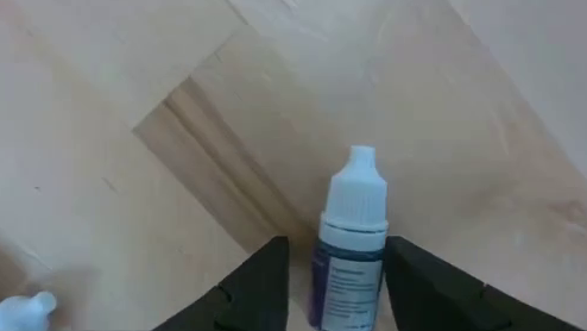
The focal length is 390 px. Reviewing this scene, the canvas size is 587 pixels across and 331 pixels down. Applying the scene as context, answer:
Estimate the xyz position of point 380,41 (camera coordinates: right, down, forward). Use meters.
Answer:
(0.023, -0.033, 0.104)

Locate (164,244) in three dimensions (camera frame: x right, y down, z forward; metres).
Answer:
(-0.037, 0.023, 0.112)

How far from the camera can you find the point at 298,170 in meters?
0.108

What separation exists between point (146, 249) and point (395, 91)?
0.274 feet

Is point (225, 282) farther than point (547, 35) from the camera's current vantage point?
No

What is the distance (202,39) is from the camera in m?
0.105

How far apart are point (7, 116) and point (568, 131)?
156mm

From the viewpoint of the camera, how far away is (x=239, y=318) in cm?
6.2

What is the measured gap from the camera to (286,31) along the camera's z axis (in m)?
0.104

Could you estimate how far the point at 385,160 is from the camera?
0.107 metres

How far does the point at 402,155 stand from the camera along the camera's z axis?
0.351ft

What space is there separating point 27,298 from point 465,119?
0.452 feet

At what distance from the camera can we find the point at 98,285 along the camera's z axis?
113 millimetres

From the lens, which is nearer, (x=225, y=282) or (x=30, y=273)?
(x=225, y=282)

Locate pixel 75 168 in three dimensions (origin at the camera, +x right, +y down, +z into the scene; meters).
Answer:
(-0.062, 0.001, 0.110)

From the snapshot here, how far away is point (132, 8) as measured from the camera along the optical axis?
105 millimetres

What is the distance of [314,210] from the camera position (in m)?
0.109

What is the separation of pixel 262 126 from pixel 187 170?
25 millimetres

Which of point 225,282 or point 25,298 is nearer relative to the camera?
point 225,282

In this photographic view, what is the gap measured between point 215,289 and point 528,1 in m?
0.106

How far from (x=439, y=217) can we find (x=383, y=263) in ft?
0.071
